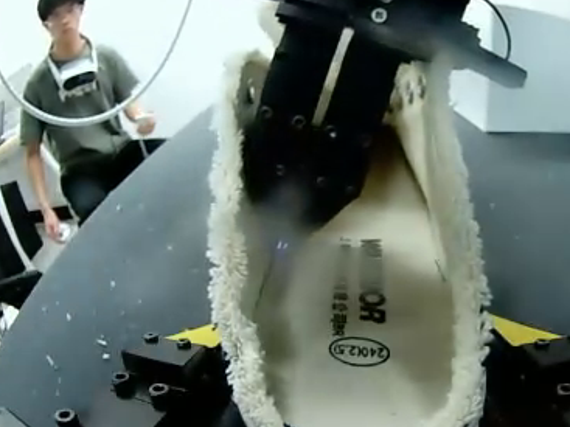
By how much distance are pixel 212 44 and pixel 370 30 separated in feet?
4.908

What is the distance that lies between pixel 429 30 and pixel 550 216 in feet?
0.508

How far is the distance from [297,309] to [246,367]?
0.032m

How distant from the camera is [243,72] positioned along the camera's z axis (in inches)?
4.25

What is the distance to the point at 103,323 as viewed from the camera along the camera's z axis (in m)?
0.148

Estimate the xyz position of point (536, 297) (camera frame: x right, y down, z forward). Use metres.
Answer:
(0.110, 0.040, 0.112)

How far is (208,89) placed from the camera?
1460mm

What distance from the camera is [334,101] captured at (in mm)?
101

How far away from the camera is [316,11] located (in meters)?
0.088

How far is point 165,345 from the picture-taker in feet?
0.281

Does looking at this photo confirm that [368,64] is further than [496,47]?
No

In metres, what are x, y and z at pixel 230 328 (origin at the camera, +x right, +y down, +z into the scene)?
(-0.015, 0.030, 0.082)

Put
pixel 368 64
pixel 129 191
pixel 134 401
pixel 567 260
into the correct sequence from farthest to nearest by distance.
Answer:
pixel 129 191 > pixel 567 260 > pixel 368 64 > pixel 134 401

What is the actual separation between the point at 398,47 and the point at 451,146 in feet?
0.117

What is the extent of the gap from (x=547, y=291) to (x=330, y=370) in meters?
0.111

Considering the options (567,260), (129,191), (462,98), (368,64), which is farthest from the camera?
(462,98)

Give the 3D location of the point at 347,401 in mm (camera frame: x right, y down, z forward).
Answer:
(14, 49, 75)

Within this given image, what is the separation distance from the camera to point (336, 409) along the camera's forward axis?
73 mm

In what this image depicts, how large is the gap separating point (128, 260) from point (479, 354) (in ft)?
0.641

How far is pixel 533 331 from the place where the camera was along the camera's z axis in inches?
2.86

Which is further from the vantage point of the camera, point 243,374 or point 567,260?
point 567,260

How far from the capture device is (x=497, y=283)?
12.7 centimetres
